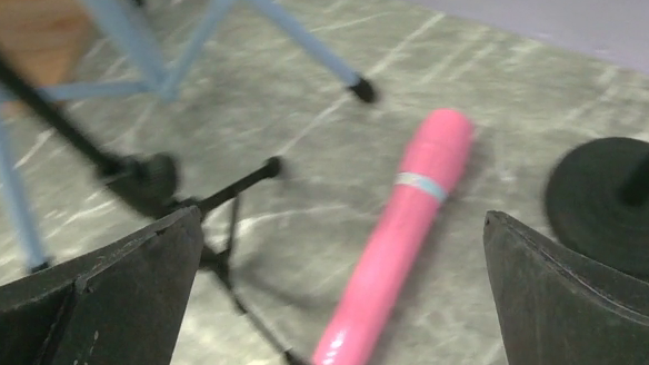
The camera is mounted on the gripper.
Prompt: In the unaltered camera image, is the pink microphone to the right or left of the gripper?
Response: Right.

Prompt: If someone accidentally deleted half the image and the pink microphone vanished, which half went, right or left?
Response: Right.

